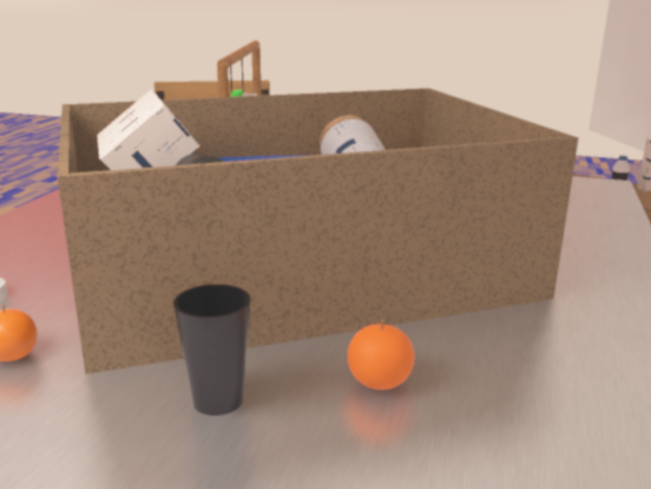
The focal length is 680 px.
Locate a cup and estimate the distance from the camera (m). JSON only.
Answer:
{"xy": [214, 345], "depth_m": 0.628}

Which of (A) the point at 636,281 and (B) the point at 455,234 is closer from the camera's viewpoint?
(B) the point at 455,234

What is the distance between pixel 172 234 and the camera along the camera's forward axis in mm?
708

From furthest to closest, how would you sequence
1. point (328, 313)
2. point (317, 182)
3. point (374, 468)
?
point (328, 313)
point (317, 182)
point (374, 468)

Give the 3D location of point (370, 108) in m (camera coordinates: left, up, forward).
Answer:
(-0.077, 0.230, 1.152)

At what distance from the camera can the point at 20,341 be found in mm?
734

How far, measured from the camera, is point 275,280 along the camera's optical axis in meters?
0.767

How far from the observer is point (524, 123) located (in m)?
0.920

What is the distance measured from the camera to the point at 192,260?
726 mm

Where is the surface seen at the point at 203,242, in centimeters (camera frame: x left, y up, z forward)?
(13.0, 0.2, 72.3)

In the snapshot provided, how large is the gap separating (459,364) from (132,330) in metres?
0.361

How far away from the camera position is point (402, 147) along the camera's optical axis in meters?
1.198

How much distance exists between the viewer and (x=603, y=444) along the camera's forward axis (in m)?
0.632

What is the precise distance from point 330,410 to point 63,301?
0.421 m

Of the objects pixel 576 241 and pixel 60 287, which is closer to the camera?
pixel 60 287

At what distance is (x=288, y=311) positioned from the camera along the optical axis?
30.98 inches

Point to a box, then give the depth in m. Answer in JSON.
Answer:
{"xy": [145, 137], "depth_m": 0.796}

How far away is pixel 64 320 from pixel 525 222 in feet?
1.932

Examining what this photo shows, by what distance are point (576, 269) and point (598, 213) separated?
0.956 feet
